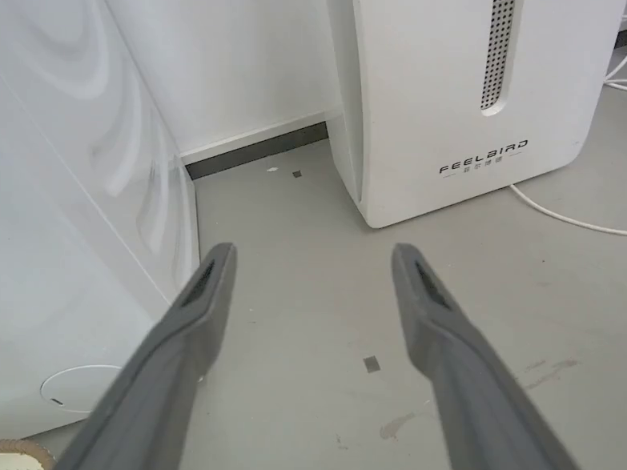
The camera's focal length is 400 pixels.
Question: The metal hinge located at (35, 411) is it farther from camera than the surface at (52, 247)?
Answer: No metal hinge in view.

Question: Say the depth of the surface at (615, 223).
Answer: About 58.2 cm.

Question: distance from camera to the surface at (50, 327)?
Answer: About 37.2 cm.

